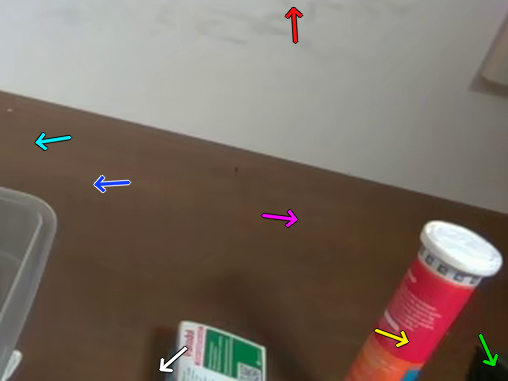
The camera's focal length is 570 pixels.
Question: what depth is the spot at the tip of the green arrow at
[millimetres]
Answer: 91 millimeters

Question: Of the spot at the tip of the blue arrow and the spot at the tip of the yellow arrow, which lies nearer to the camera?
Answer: the spot at the tip of the yellow arrow

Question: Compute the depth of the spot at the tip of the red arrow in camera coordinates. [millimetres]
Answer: 577 millimeters

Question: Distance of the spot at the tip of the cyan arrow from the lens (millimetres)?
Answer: 510 millimeters

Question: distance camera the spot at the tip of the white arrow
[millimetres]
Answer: 329 millimeters

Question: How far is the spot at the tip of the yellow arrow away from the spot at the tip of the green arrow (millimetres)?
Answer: 204 millimeters

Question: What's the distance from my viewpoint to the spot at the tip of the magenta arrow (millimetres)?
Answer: 544 millimeters

